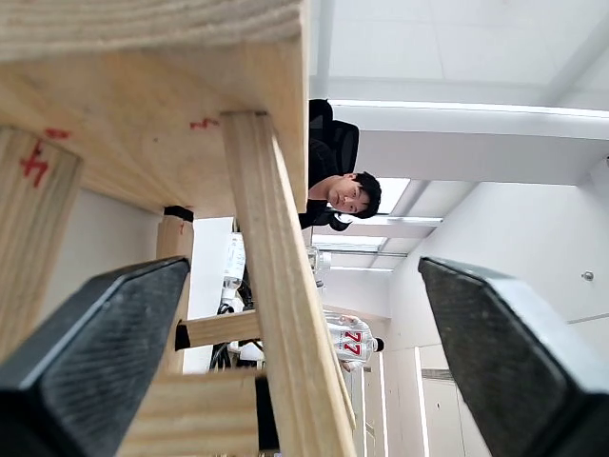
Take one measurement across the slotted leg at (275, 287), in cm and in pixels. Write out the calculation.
Real span ≈ 1.5 cm
Edges: (254, 292), (313, 280)
Apparent span = √((313 - 254)² + (292 - 280)²) = 60 px
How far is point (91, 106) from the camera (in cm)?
8.9
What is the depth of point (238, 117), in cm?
9.1
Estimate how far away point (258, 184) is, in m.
0.08
